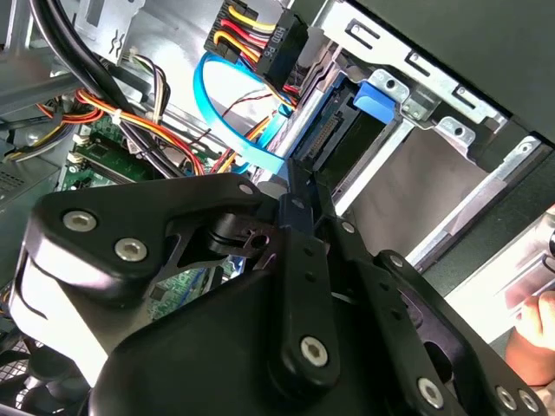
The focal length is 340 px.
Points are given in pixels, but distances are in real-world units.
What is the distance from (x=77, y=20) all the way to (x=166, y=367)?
247mm

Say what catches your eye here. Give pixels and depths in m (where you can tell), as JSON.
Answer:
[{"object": "silver metal drive cage", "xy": [416, 108], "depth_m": 0.141}, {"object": "disk", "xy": [343, 129], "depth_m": 0.151}, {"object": "light-blue flat data cable", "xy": [201, 94]}]

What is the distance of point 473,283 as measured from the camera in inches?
14.97

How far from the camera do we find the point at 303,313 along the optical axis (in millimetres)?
71

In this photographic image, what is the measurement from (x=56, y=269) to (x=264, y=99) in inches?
9.90

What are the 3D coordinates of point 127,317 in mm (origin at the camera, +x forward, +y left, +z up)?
(72, 31, -23)

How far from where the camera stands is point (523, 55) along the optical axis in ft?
0.372

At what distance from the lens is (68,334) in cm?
7.1

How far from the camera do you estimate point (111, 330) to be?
0.222 ft

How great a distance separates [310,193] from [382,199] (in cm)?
15.0

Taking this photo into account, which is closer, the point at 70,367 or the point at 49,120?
the point at 49,120

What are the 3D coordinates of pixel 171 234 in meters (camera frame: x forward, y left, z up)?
(0.092, 0.028, -0.008)

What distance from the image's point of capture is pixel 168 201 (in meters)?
0.092

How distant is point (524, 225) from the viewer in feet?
0.470

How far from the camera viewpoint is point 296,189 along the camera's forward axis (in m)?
0.133

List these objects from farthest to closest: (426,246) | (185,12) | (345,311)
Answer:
(185,12), (426,246), (345,311)

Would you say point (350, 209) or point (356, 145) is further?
point (350, 209)

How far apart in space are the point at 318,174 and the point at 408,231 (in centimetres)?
9.9
